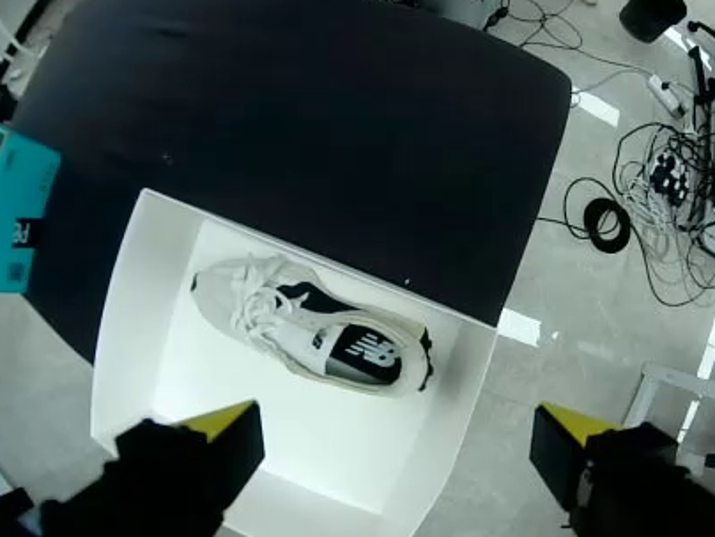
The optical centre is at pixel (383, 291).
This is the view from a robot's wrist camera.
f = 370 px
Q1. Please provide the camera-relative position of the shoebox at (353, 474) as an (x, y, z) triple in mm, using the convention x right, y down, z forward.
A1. (-52, 254, 442)

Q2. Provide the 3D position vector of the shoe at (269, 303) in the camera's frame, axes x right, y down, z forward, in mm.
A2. (-127, 25, 373)

